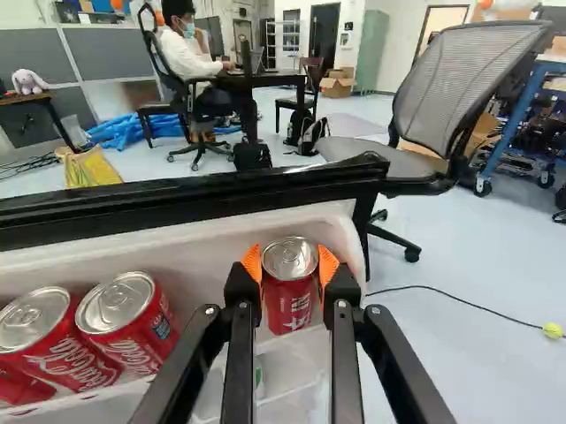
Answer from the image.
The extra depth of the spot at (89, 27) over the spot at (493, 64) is 1.51 meters.
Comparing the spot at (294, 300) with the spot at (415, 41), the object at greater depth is the spot at (415, 41).
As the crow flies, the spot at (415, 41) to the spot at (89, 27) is 6.80 meters.
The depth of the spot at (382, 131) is 3.40 meters.
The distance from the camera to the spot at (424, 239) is 1.33 meters.
